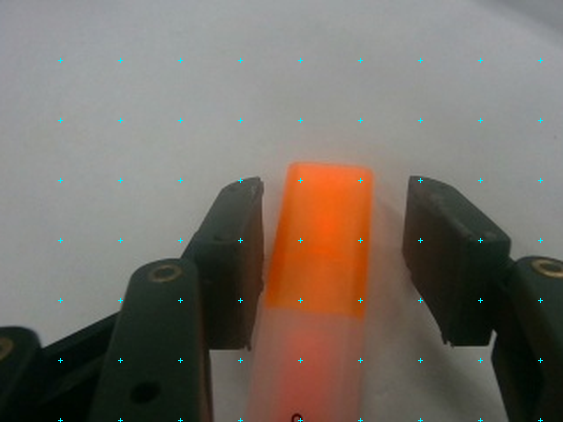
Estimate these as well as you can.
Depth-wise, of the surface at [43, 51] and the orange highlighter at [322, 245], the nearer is the orange highlighter at [322, 245].
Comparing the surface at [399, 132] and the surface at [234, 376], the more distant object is the surface at [399, 132].
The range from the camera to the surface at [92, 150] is 13 cm.
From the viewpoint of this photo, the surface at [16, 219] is 13 cm away.
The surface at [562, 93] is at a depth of 12 cm.
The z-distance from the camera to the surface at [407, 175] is 12 cm.
